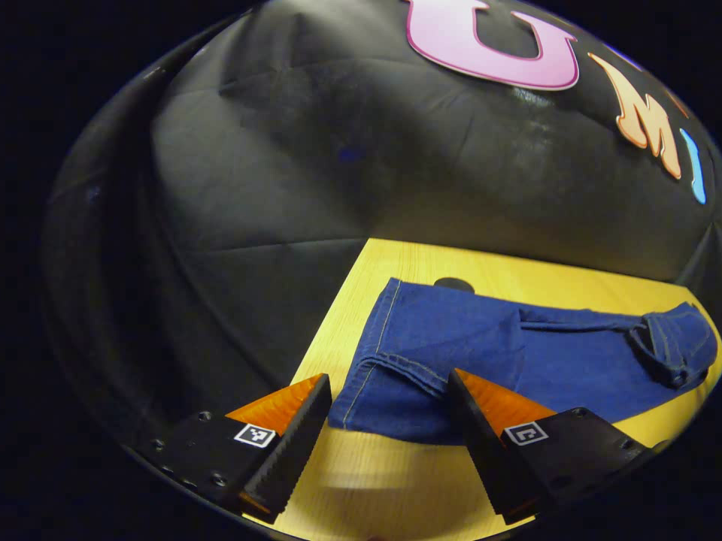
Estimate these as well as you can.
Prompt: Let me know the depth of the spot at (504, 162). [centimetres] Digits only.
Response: 27

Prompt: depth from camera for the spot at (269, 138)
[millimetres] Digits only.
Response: 329

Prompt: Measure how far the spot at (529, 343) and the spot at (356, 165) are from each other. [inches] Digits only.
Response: 14

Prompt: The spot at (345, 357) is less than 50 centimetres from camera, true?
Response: yes

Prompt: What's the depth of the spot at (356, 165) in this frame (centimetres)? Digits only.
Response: 34

